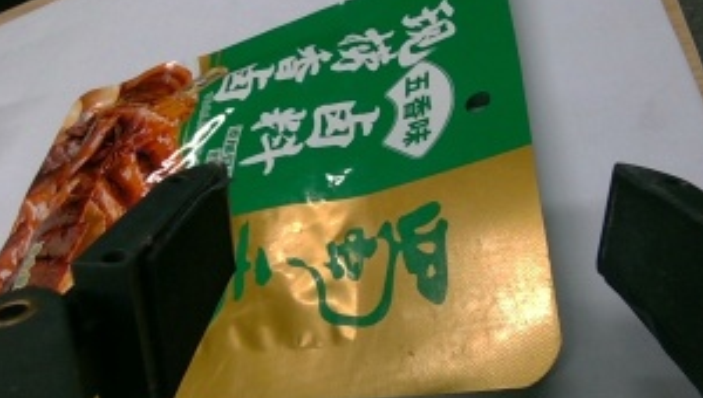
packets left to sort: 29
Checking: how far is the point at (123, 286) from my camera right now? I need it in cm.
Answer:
~6.8 centimeters.
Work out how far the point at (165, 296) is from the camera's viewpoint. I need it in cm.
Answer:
~7.4 centimeters.
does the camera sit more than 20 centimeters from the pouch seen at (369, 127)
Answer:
No.
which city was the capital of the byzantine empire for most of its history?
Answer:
constantinople was its capital for most of its history.
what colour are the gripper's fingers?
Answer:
the gripper's fingers are black.
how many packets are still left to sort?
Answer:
29 packets
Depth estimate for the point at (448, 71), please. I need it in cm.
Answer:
~16.1 centimeters.
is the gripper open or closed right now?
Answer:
it's open
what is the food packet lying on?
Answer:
a white surface
